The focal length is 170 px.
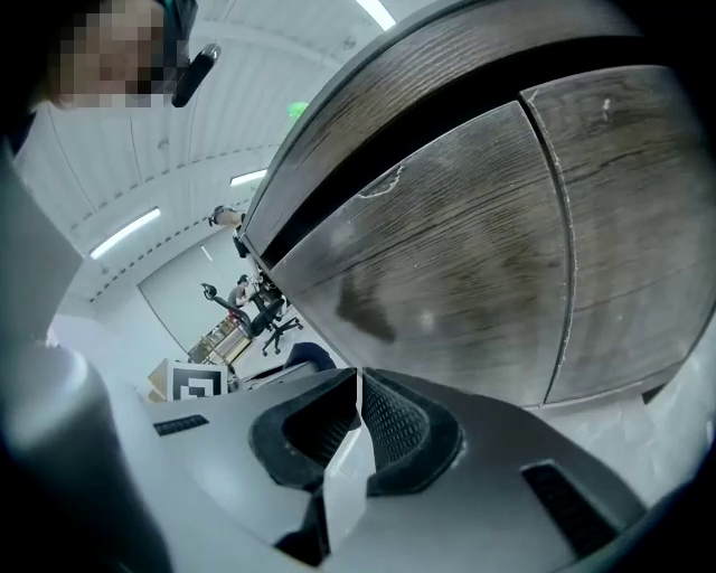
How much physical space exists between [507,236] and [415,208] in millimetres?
78

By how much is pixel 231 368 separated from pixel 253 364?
2303 millimetres

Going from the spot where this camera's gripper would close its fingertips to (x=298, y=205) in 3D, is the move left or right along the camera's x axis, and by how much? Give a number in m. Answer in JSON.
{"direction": "left", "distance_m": 0.062}

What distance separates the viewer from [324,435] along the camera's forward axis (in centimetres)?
7.1

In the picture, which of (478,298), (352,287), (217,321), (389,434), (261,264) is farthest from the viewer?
(217,321)

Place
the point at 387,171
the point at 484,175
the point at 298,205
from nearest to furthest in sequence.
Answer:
1. the point at 484,175
2. the point at 387,171
3. the point at 298,205

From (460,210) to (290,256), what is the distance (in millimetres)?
217

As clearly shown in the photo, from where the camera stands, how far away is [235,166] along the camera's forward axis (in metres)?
2.31

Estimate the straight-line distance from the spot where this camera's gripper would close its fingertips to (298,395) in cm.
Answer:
4.1

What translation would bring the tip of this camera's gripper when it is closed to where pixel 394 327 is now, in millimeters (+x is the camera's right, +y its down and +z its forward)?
(55, 5, 118)

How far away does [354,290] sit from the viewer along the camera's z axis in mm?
216

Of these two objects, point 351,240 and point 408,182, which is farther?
point 351,240

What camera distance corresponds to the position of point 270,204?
193 mm

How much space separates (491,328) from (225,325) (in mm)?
4218

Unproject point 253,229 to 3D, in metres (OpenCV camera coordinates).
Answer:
(-0.170, -0.089, 0.240)

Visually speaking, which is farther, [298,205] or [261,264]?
[261,264]

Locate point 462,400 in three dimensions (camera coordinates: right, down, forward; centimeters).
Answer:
(4.8, 5.3, 6.3)

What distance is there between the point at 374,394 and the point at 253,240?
28.7 centimetres

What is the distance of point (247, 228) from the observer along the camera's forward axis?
0.25 m

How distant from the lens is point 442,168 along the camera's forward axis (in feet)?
0.34

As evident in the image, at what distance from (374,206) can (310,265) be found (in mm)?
123

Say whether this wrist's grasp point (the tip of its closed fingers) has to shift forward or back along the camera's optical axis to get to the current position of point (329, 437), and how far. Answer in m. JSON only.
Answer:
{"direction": "back", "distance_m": 0.033}

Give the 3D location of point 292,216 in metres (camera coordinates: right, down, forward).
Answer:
(-0.080, -0.083, 0.189)

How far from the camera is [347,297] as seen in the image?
229mm

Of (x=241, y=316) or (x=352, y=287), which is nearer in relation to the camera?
(x=352, y=287)

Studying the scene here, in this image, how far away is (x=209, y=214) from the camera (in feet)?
9.80

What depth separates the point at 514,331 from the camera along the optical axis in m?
0.15
